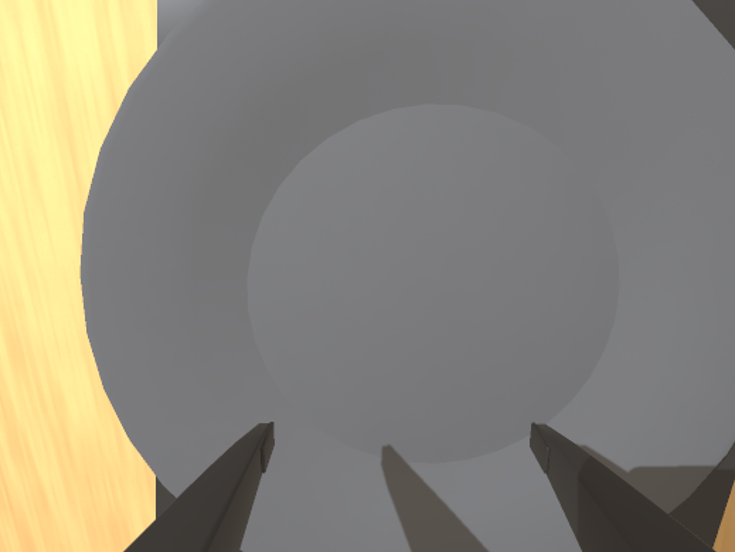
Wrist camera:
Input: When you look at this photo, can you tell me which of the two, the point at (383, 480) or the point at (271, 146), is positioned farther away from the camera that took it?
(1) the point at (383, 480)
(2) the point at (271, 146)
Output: (1)
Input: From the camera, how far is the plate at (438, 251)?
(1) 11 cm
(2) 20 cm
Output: (2)
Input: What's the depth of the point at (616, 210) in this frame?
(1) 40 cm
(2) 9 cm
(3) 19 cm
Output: (3)
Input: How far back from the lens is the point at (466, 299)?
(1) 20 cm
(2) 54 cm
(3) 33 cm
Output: (1)
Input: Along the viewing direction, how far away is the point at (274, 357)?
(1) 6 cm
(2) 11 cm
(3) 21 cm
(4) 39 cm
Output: (3)
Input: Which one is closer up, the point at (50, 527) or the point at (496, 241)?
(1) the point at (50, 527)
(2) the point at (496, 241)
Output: (2)
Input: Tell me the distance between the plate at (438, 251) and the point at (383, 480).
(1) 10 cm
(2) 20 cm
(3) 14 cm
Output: (1)
